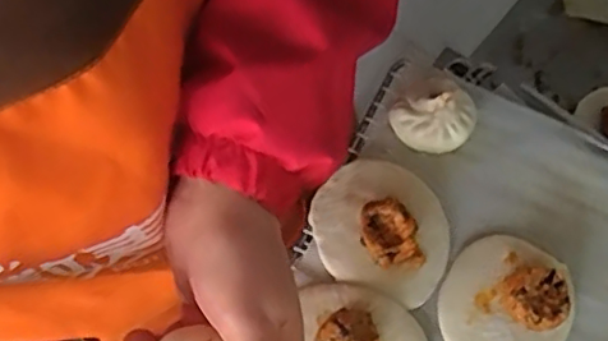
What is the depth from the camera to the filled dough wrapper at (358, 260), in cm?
49.3
